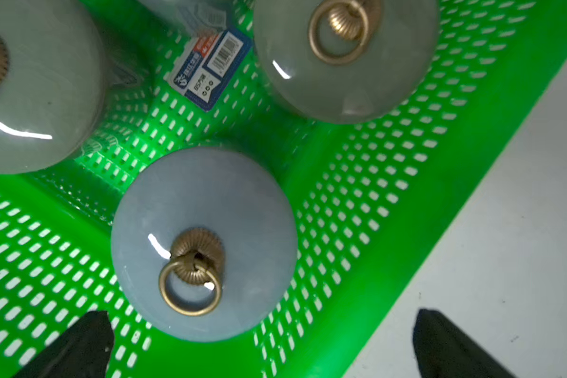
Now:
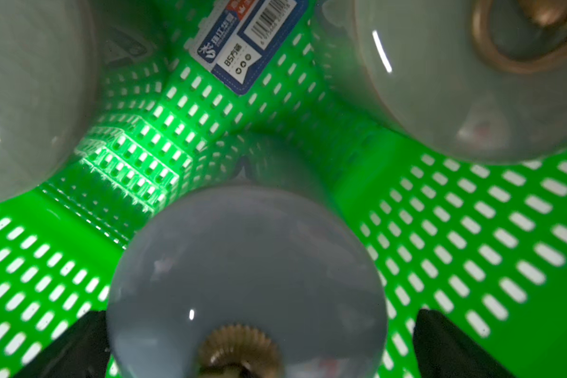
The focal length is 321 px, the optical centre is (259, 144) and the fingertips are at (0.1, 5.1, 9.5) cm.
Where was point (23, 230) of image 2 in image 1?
[39, 224]
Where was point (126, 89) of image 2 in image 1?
[120, 106]
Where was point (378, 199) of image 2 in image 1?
[314, 181]
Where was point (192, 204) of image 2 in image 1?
[169, 161]
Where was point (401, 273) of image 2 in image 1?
[318, 235]
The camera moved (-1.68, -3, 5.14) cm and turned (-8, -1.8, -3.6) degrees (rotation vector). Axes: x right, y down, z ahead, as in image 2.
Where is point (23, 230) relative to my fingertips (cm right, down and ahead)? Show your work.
Match in image 1: (39, 224)
Lens distortion: small
Corrected for the turn = (39, 224) rotated by (8, 1.8, 3.6) degrees = (55, 164)
Parallax in y = 164 − 230 = -66 px
Pixels from centre = 164 − 144 = 20 px
Depth = (focal length × move down − pixels from centre × move ahead) ÷ parallax = (321 × (-3) − 20 × 5.14) ÷ (-66) = (-963 − 102.8) ÷ (-66) = -1065.8 ÷ (-66) = 16.1 cm
Right of the camera ≈ -11.9 cm
Down from the camera ≈ 4.1 cm
From the fingertips = (right, down, depth) − fingertips = (-11.9, 4.1, 16.1) − (0.1, 5.1, 9.5) = (-12.0, -1.0, 6.6) cm
Between the fingers? no
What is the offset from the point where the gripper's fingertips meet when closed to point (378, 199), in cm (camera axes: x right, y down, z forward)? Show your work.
Match in image 1: (314, 181)
Lens distortion: small
Corrected for the turn = (314, 181) rotated by (8, 1.8, 3.6) degrees = (323, 140)
Parallax in y = 140 − 199 = -59 px
Pixels from centre = 140 − 144 = -4 px
Depth = (focal length × move down − pixels from centre × move ahead) ÷ parallax = (321 × (-3) − (-4) × 5.14) ÷ (-59) = (-963 − (-20.56)) ÷ (-59) = -942.44 ÷ (-59) = 16.0 cm
Right of the camera = (x − centre x) × depth ÷ focal length = (378 − 259) × 16.0 ÷ 321 = 5.9 cm
Down from the camera = (y − centre y) × depth ÷ focal length = (199 − 144) × 16.0 ÷ 321 = 2.7 cm
From the fingertips = (right, down, depth) − fingertips = (5.9, 2.7, 16.0) − (0.1, 5.1, 9.5) = (5.8, -2.4, 6.5) cm
Between the fingers? no
